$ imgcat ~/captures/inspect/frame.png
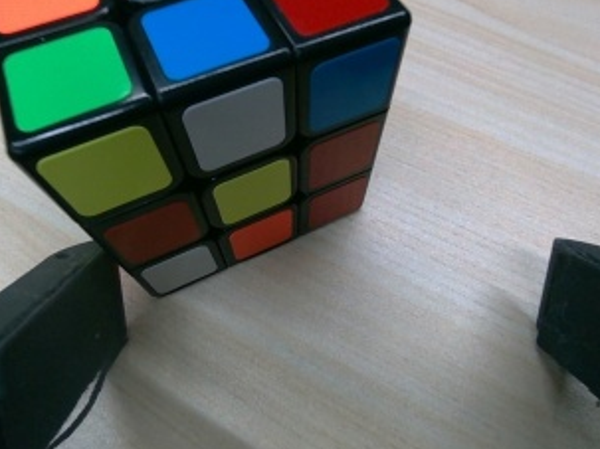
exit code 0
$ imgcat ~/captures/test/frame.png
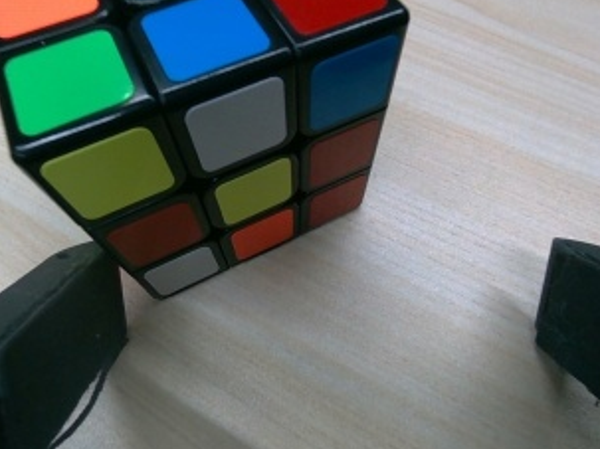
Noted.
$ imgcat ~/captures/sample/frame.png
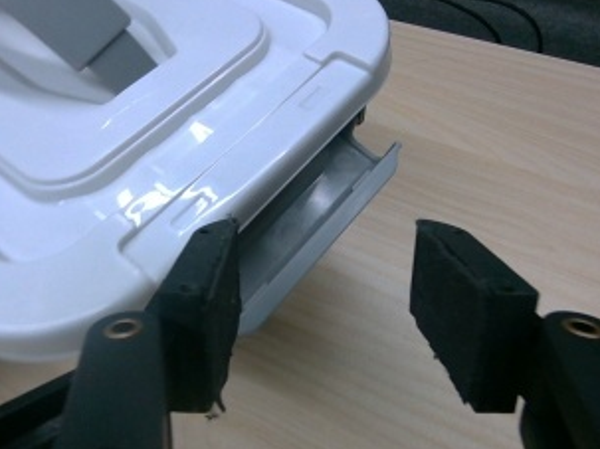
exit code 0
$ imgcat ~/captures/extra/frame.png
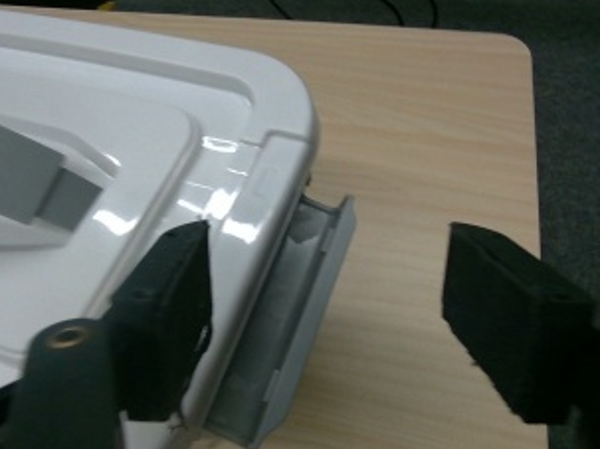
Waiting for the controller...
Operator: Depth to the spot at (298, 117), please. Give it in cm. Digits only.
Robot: 17.6
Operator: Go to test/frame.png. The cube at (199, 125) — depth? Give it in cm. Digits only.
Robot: 5.4
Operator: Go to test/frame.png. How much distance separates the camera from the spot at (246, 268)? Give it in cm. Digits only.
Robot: 10.6
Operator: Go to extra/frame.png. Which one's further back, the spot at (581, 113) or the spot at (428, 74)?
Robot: spot at (581, 113)
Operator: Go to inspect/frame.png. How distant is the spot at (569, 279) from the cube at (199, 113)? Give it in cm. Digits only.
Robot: 7.0
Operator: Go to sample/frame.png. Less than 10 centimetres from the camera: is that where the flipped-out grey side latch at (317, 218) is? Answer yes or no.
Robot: no
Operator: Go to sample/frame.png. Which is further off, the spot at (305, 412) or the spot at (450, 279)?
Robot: spot at (305, 412)
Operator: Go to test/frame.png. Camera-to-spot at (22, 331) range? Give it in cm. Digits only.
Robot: 5.3
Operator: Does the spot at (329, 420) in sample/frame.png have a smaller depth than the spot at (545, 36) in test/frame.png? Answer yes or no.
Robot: no
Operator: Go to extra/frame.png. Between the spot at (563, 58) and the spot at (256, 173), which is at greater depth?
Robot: spot at (563, 58)
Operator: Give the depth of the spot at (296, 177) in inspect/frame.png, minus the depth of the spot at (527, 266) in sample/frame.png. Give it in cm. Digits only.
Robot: -16.9
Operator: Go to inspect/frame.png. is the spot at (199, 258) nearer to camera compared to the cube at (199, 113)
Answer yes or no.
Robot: no
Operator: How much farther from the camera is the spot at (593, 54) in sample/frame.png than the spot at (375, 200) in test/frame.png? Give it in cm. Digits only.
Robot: 118.3
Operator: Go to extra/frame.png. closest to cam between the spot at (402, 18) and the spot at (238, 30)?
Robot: spot at (238, 30)
